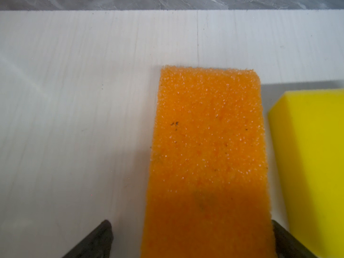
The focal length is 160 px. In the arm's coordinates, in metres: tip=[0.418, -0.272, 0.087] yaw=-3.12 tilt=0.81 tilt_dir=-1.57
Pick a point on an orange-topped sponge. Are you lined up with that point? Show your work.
Orange-topped sponge: pixel (208, 160)
Where the gripper would land if lowered straight down: (187, 231)
Gap right in the picture ≈ 0.012 m
Gap up in the picture ≈ 0.036 m
Picture right, in the arm's axes = (cos(yaw), sin(yaw)) = (cos(-3.12), sin(-3.12)) = (-1.000, -0.022)
Picture up, in the arm's axes = (-sin(yaw), cos(yaw)) = (0.022, -1.000)
Move = gap right × picture right + gap up × picture up = 0.012 × (-1.000, -0.022) + 0.036 × (0.022, -1.000) = (-0.011, -0.036) m
Goal = tip + move = (0.418, -0.272) + (-0.011, -0.036) = (0.407, -0.308) m
Distance to move = √((-0.011)² + (-0.036)²) = 0.038 m
Lined up (within 0.02 m)? 0.038 ≥ 0.02, so no
